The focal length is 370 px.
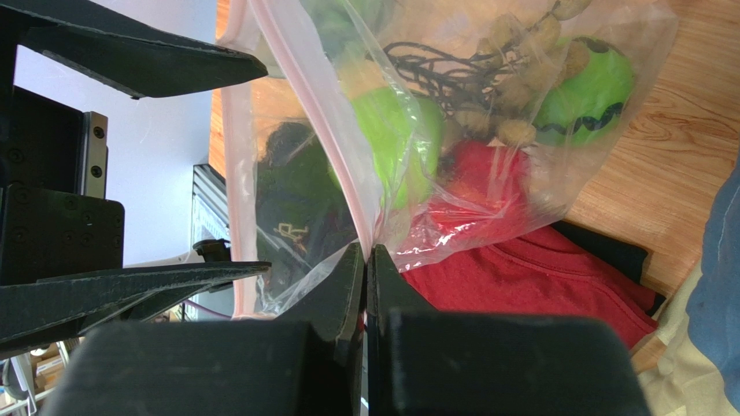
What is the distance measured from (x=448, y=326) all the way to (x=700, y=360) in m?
0.30

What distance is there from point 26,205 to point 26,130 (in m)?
0.04

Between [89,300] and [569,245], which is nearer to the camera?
[89,300]

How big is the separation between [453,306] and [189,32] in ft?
2.30

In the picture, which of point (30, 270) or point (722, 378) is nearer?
point (30, 270)

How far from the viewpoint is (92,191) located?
175 mm

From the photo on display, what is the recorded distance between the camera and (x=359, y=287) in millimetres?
98

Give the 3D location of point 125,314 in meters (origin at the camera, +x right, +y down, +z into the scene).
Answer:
(-0.103, 0.046, 0.159)

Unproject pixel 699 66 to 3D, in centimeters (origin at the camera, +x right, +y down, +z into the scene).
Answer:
(24.1, -10.1, 26.7)

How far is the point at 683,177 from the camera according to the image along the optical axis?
0.28m

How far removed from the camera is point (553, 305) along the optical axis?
32.9cm

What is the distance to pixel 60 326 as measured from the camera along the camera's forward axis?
137mm

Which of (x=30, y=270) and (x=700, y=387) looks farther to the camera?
(x=700, y=387)

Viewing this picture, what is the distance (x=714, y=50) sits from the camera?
26.0 cm

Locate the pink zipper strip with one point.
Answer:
[321, 121]

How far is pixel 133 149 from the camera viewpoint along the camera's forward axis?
776mm

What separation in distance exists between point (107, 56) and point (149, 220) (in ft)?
2.82

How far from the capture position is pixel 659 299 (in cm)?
30.4
